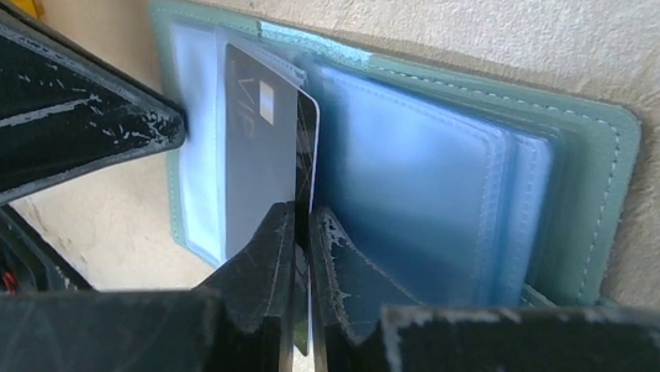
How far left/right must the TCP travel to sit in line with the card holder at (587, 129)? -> 0.054 m to the right.
